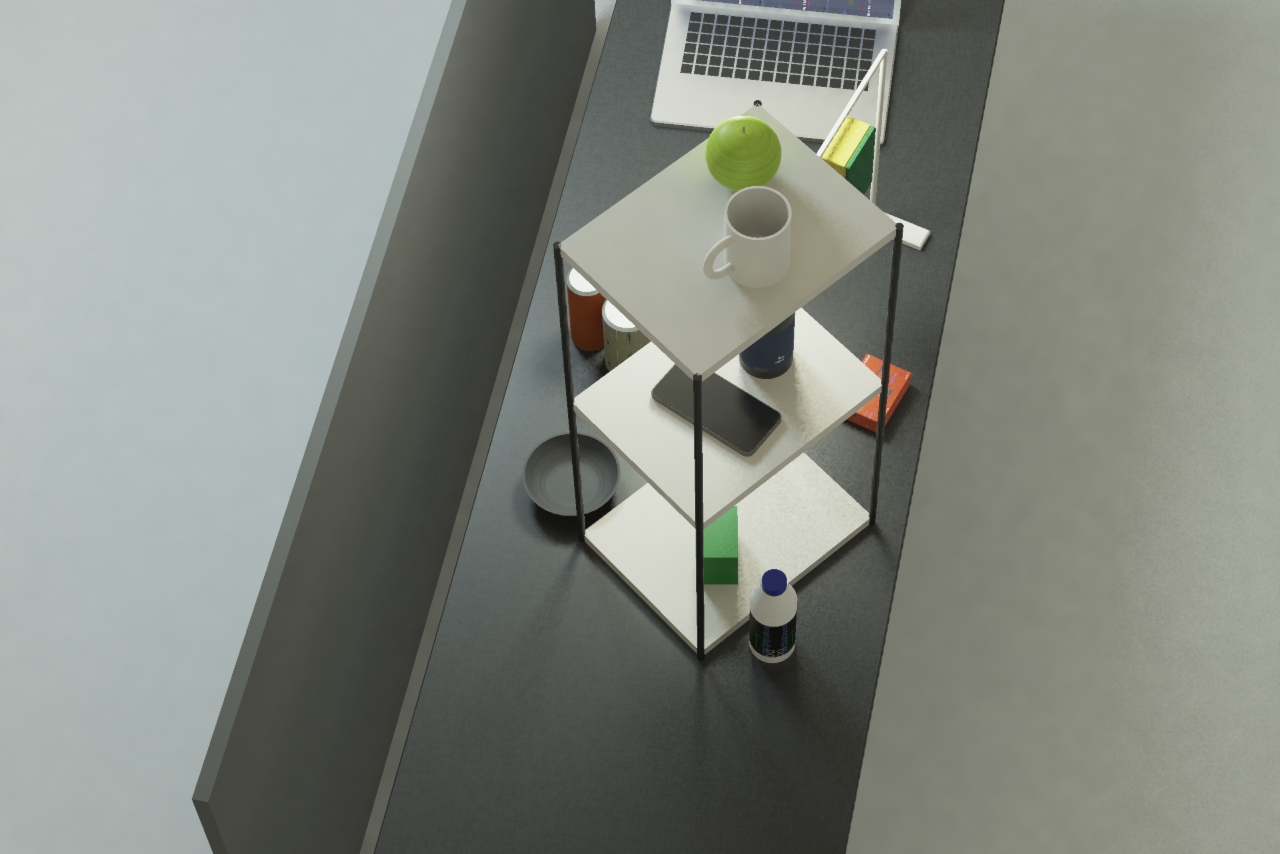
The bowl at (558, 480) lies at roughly 11 feet from the camera.
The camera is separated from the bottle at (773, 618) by 11 feet.
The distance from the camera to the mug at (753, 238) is 9 feet.
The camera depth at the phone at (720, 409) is 10 feet.
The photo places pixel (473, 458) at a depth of 14 feet.
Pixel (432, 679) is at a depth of 11 feet.
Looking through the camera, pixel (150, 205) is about 15 feet away.
